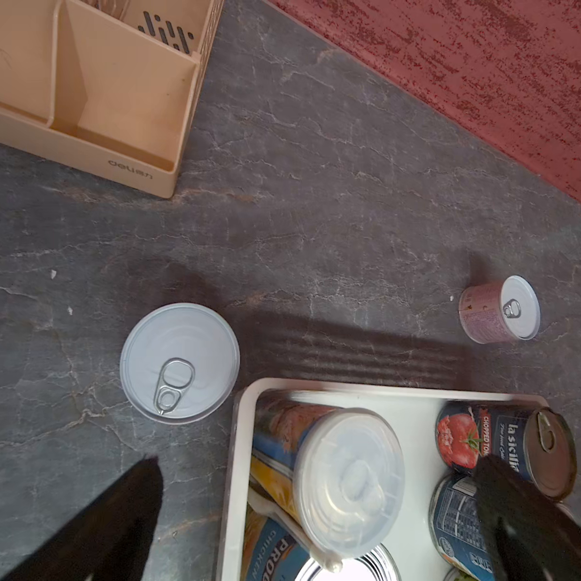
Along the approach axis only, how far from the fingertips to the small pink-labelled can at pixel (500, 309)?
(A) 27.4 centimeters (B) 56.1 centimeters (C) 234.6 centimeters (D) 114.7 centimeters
(A)
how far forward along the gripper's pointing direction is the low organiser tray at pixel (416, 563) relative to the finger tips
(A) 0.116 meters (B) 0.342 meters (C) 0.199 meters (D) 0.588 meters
(A)
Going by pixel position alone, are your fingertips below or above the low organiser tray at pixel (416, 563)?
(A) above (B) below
(A)
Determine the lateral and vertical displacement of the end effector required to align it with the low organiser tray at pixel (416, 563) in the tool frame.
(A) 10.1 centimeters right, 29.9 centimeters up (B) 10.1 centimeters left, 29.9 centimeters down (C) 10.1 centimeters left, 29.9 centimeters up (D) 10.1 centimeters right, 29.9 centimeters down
(D)
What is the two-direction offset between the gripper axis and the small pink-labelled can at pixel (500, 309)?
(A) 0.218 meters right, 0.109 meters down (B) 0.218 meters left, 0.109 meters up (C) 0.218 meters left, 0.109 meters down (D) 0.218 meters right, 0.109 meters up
(A)
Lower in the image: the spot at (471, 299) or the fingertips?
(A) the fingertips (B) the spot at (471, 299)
(A)
